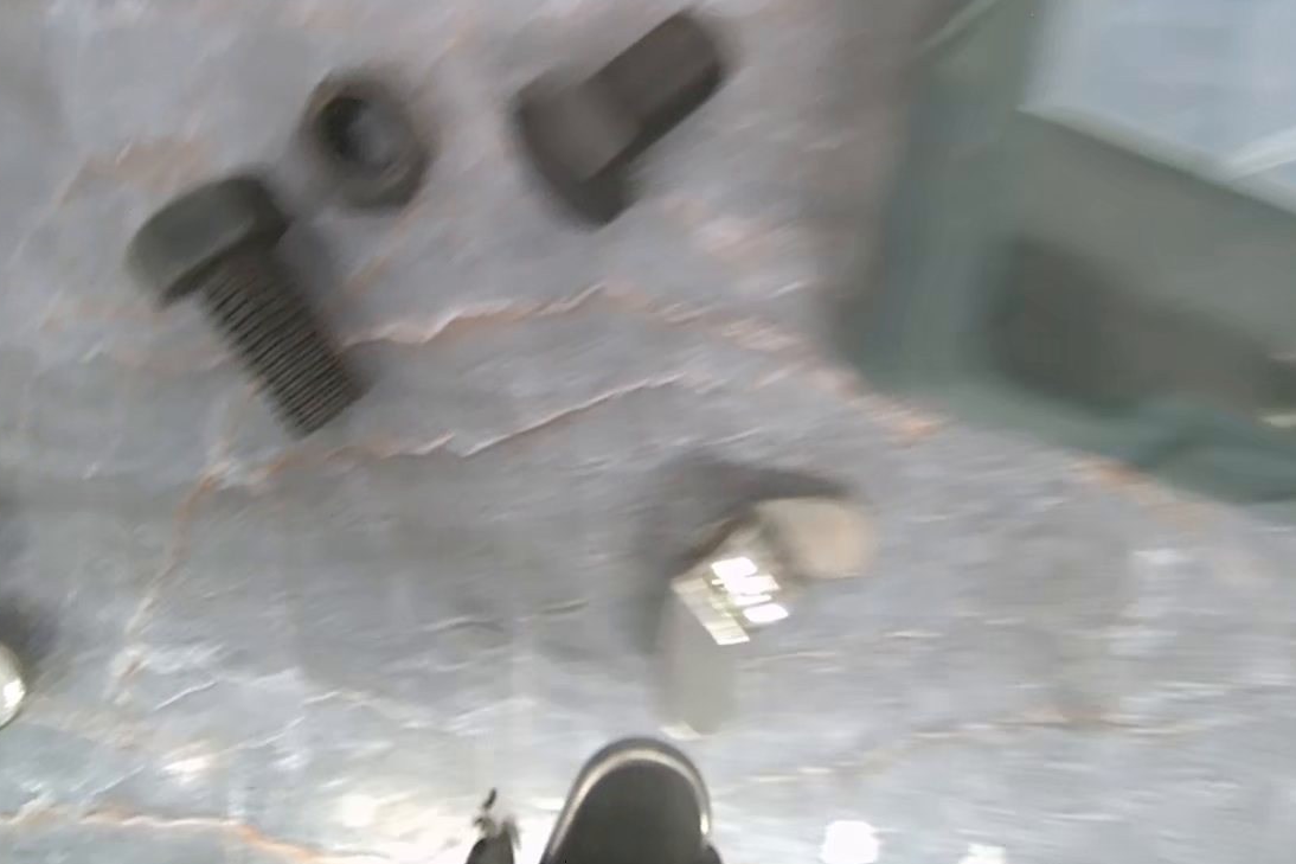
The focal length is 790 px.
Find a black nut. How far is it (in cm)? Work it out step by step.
Location: (360, 142)
Edge pixels: (314, 170), (414, 112)
Apparent span = √((414 - 314)² + (170 - 112)²) = 116 px
True span ≈ 2.0 cm
Depth = focal length × true span / apparent span = 790 × 2.0 / 116 = 13.6 cm
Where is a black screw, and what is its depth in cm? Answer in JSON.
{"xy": [203, 245], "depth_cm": 12.6}
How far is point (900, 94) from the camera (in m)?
0.16
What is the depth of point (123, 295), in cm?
14.6
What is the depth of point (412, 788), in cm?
15.3
